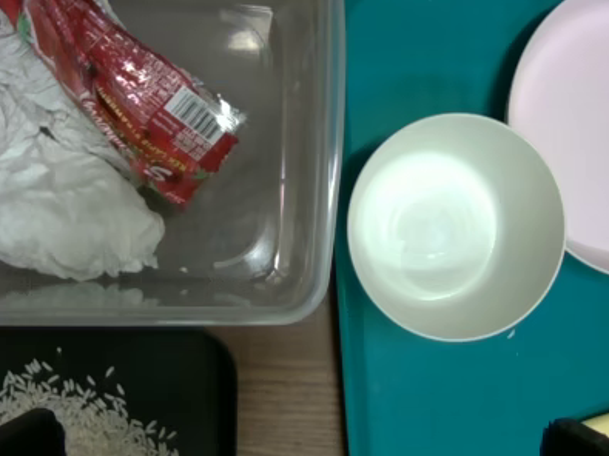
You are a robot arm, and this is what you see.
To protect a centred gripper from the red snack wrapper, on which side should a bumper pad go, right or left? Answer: left
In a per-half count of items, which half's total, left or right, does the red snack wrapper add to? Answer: left
